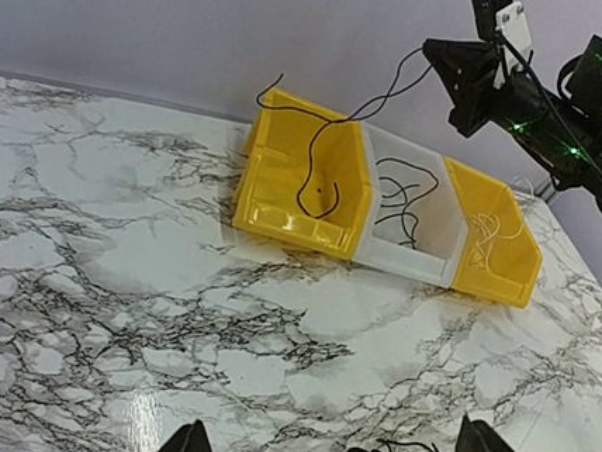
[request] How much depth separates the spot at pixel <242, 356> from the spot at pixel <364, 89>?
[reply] Something like 261mm.
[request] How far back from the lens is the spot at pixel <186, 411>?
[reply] Looks like 317mm.
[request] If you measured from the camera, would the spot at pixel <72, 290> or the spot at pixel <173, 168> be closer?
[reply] The spot at pixel <72, 290> is in front.
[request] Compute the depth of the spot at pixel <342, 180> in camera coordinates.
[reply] Looks like 517mm.
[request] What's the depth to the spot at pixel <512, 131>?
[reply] Looks like 403mm.
